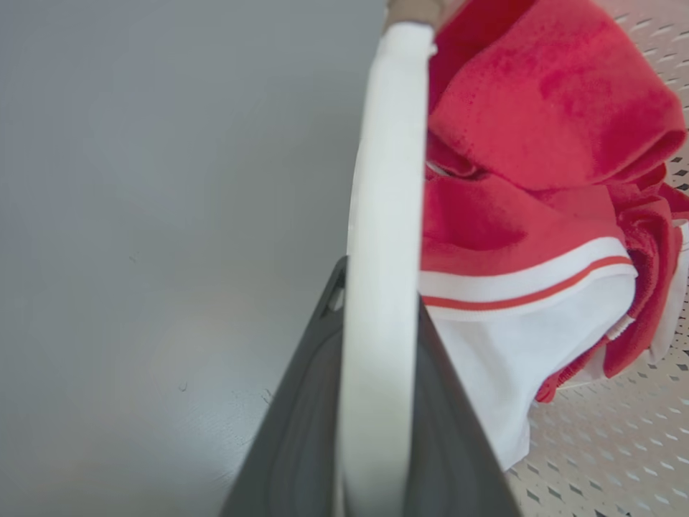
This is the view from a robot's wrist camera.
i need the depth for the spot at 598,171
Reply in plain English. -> It's about 11.5 cm away.
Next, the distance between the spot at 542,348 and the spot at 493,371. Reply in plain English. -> roughly 1.9 cm
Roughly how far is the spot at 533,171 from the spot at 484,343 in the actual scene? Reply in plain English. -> It comes to 5.9 cm.
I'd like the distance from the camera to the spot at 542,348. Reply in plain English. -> Roughly 11.7 cm.
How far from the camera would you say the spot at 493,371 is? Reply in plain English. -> Maybe 11.6 cm.
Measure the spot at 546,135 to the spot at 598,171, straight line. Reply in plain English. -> Roughly 2.4 cm in a straight line.
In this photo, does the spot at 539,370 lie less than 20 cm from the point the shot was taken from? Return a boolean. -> True
